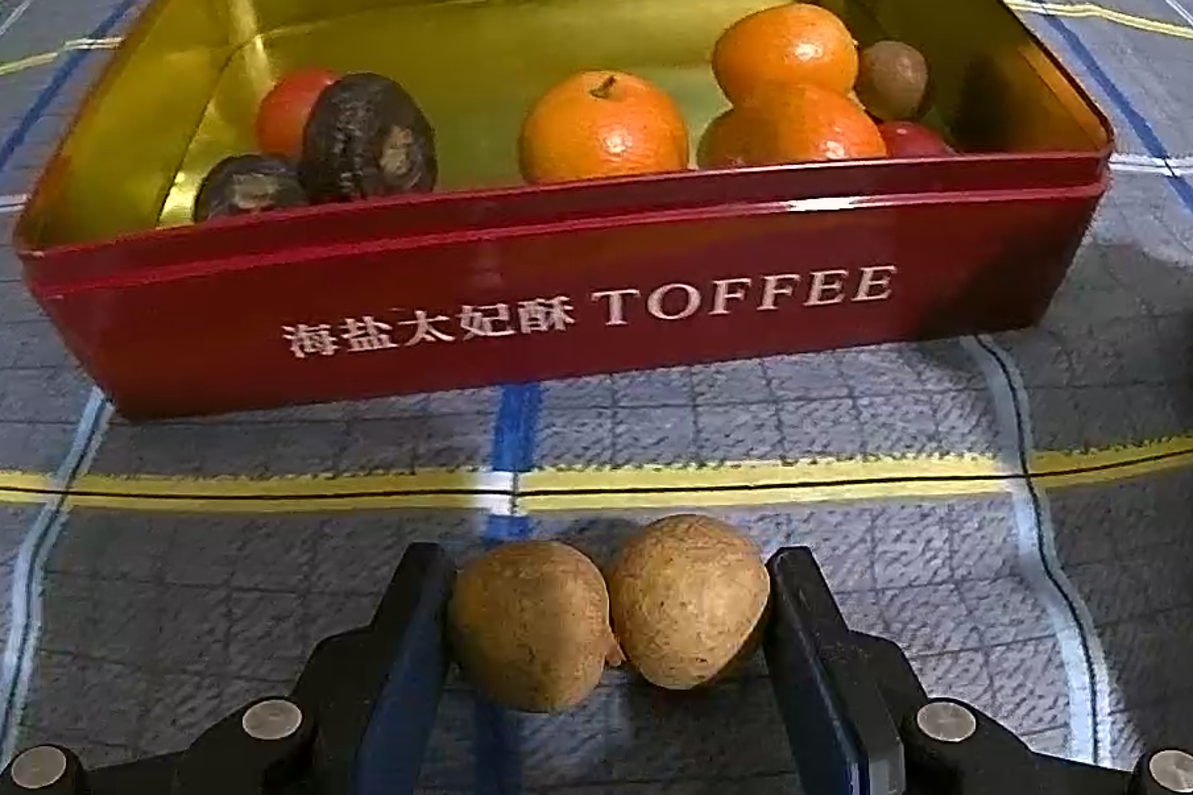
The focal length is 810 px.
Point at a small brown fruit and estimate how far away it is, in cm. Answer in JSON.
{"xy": [684, 582], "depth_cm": 10.5}
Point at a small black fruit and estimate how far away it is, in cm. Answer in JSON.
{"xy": [363, 141], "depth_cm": 17.4}
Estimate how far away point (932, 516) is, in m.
0.15
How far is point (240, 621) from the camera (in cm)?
13.4
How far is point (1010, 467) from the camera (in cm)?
15.2
